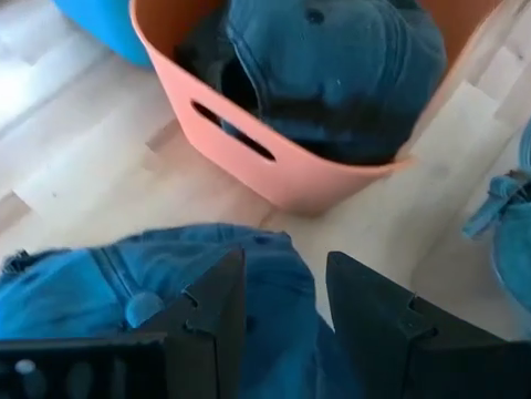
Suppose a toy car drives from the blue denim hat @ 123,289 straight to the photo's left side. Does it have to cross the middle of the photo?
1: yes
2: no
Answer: 2: no
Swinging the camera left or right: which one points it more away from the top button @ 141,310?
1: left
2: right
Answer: 2: right
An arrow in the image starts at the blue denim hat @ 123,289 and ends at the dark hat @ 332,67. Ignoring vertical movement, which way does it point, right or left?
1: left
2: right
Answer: 2: right
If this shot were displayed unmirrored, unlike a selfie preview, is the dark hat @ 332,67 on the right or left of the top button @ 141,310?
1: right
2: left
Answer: 1: right
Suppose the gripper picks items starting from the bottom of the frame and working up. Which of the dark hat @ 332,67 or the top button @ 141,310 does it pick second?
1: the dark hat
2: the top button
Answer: 1: the dark hat
